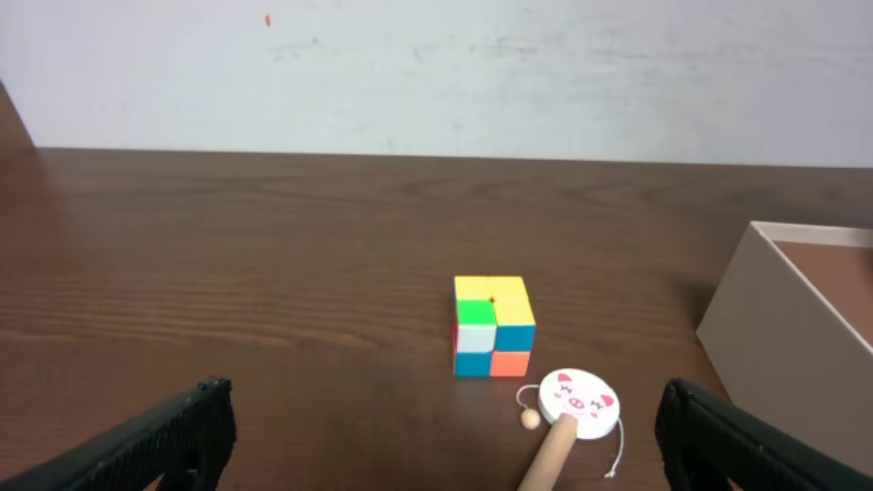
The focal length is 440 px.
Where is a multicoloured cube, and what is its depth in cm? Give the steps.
Location: (495, 328)
Endpoints: (493, 277), (493, 375)
Span in the image = 375 - 277 = 98 px
True span ≈ 6.7 cm
Depth = focal length × true span / span in the image = 440 × 6.7 / 98 = 30.1 cm
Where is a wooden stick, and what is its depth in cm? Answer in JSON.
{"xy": [550, 458], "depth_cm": 24.5}
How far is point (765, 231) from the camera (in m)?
0.305
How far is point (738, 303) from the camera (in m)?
0.291
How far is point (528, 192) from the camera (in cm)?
53.6
